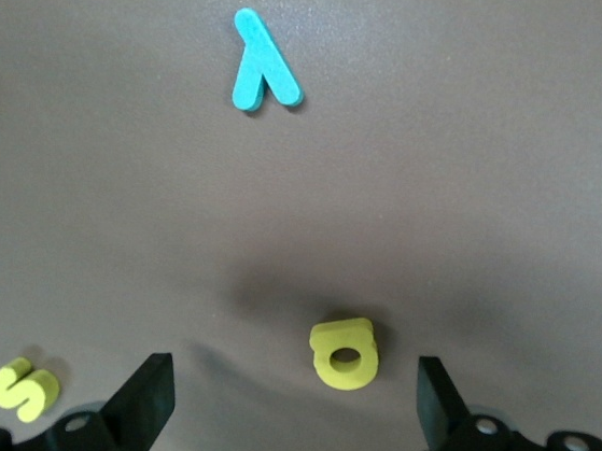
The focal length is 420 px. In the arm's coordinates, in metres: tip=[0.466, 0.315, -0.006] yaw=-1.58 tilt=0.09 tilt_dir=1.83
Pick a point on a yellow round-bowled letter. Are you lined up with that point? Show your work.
Yellow round-bowled letter: pixel (346, 355)
Spot straight below the gripper: (300, 365)
Offset right in the picture ~ 0.018 m
Offset up in the picture ~ 0.005 m
Picture right, in the arm's axes = (cos(yaw), sin(yaw)) = (cos(-1.58), sin(-1.58)) = (-0.009, -1.000)
Picture up, in the arm's axes = (-sin(yaw), cos(yaw)) = (1.000, -0.009)
Move = offset right * picture right + offset up * picture up = 0.018 * (-0.009, -1.000) + 0.005 * (1.000, -0.009) = (0.005, -0.018) m
Goal = tip + move = (0.466, 0.315) + (0.005, -0.018) = (0.471, 0.297) m
Distance to move = sqrt(0.005**2 + (-0.018)**2) = 0.019 m
Lined up (within 0.02 m)? 0.019 < 0.02, so yes
